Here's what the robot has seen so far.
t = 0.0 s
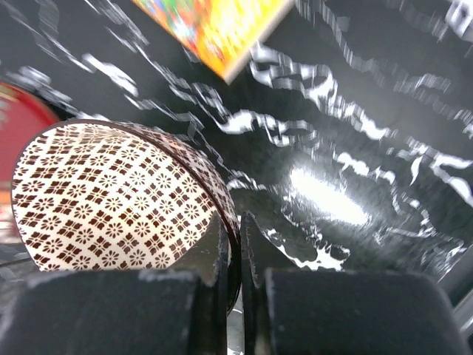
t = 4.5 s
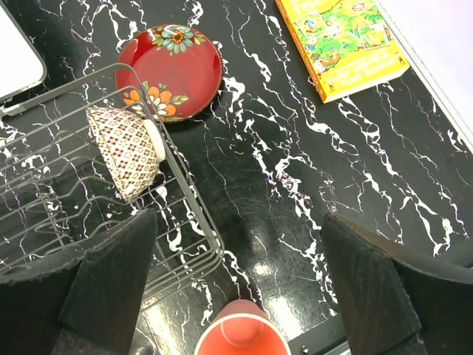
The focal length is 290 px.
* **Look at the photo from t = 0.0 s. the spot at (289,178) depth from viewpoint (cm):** 26.4
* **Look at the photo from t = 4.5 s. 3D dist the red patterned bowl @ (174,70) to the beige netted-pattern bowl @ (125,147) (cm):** 19.2
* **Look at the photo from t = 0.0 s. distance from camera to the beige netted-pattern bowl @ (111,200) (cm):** 17.7
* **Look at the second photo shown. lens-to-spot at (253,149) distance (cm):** 41.8
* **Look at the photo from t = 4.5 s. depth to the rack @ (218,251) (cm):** 38.7
